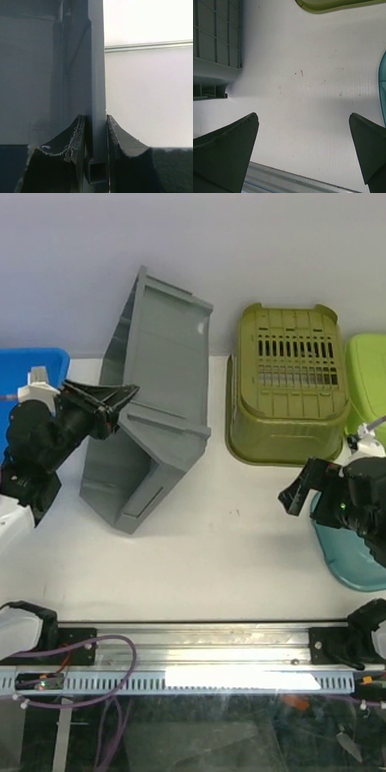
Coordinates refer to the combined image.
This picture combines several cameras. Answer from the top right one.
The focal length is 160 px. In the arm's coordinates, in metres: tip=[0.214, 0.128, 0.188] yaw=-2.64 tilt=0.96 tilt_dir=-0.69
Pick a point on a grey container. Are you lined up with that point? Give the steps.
Grey container: pixel (204, 44)
Where the gripper would land if lowered straight down: (346, 106)
Gap right in the picture ≈ -0.254 m
Gap up in the picture ≈ 0.121 m
Picture right, in the arm's axes = (cos(yaw), sin(yaw)) = (cos(-2.64), sin(-2.64)) = (-0.877, -0.481)
Picture up, in the arm's axes = (-sin(yaw), cos(yaw)) = (0.481, -0.877)
Move = gap right × picture right + gap up × picture up = -0.254 × (-0.877, -0.481) + 0.121 × (0.481, -0.877) = (0.281, 0.016) m
New position = tip + move = (0.214, 0.128) + (0.281, 0.016) = (0.495, 0.144) m
Length of the move = √(0.281² + 0.016²) = 0.281 m
Lined up (within 0.02 m)? 0.281 ≥ 0.02, so no
